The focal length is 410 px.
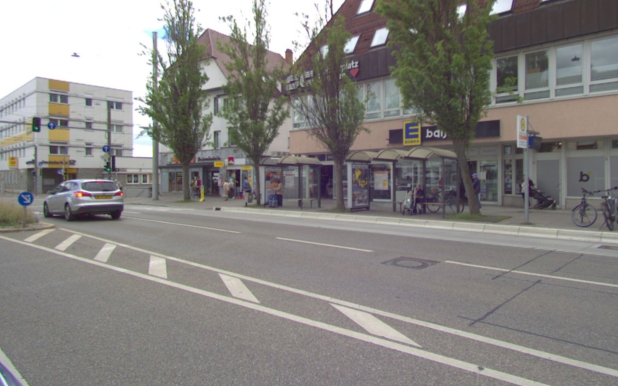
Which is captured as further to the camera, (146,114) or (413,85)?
(146,114)

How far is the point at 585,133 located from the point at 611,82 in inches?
84.4

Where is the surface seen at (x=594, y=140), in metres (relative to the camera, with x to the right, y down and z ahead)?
(12.27, -2.21, 16.96)

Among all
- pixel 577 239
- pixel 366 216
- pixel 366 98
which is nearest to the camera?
pixel 577 239

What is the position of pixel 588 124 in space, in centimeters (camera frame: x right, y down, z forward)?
(1141, -271, 1609)

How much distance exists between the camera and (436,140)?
67.4 feet

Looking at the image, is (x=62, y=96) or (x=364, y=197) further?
(x=62, y=96)

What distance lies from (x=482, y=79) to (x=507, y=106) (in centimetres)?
530

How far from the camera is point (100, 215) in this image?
14.4 metres

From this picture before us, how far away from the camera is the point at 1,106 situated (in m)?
68.8

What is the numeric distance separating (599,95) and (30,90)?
64.4m

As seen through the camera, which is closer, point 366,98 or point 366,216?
point 366,216

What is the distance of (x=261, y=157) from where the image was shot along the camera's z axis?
23.4m

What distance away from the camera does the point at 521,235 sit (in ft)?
37.7

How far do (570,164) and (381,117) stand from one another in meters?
9.70

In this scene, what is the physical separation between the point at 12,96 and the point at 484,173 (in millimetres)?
70324

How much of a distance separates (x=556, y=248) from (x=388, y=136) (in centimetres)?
1470

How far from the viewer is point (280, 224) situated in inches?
559

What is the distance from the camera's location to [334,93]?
732 inches

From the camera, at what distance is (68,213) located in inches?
575

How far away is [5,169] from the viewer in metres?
65.9

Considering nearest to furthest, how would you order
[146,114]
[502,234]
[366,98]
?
[502,234] < [366,98] < [146,114]

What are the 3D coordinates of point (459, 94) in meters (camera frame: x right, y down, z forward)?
(5.26, -3.33, 13.85)
